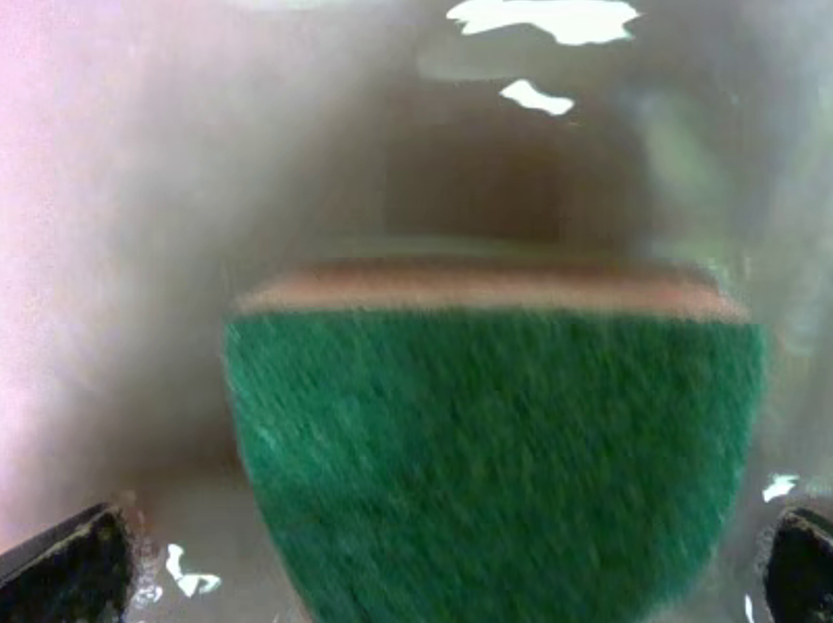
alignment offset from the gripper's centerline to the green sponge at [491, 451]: right by 0 cm, then up by 3 cm
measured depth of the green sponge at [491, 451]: 7 cm
